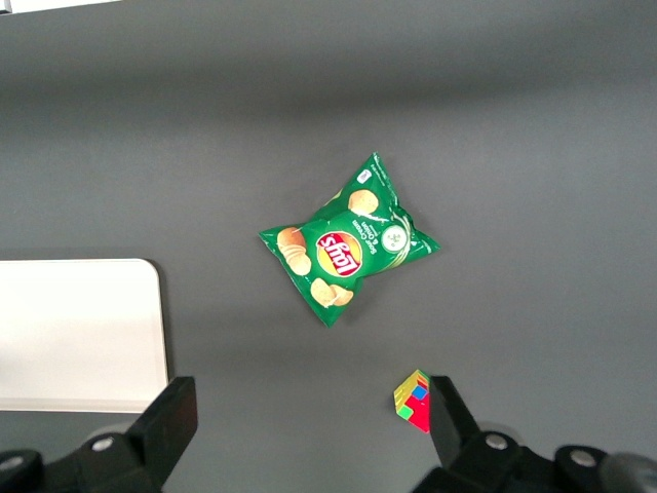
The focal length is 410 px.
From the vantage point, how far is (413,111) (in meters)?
0.52

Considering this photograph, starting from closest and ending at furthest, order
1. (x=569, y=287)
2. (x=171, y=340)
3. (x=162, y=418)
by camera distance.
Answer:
(x=162, y=418)
(x=569, y=287)
(x=171, y=340)

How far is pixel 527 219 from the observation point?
0.53m

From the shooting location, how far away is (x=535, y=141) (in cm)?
51.7

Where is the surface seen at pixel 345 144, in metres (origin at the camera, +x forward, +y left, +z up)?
(0.535, -0.014, 0.131)

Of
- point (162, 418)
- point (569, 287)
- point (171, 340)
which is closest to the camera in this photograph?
point (162, 418)

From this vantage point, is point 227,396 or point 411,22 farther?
point 227,396

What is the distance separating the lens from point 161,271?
579 mm

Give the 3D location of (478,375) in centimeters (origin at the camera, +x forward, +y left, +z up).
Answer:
(56.8, -20.0, -18.4)

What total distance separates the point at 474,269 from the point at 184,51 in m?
0.48

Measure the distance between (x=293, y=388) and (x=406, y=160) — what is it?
0.36m

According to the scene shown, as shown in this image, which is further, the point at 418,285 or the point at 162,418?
the point at 418,285

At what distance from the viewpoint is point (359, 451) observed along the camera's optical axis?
1.971 ft

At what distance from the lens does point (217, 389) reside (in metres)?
0.60

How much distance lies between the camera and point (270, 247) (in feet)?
1.75

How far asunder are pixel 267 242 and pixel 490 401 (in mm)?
381

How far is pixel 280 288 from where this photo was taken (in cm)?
57.1

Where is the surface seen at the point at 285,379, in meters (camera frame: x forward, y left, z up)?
(0.590, 0.071, -0.198)

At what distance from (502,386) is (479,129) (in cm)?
35.2

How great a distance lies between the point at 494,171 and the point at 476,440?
1.570 feet

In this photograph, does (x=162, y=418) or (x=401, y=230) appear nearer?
(x=162, y=418)

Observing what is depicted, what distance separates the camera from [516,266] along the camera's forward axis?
54.1cm

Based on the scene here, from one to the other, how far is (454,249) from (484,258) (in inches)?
1.62
